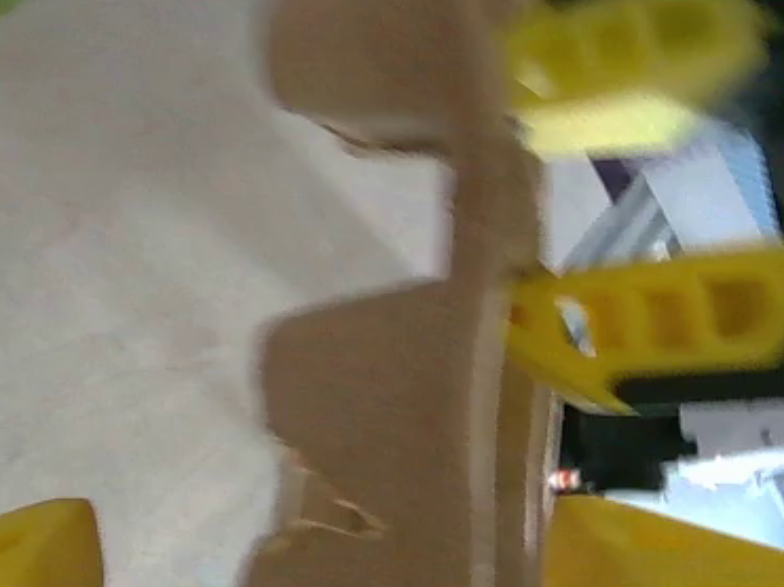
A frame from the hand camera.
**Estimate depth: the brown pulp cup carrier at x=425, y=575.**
Depth: 10.9 centimeters.

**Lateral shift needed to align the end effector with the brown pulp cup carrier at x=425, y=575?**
Around 1.4 centimeters right.

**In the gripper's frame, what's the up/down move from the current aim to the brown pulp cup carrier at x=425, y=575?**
Just 1.6 centimeters down.

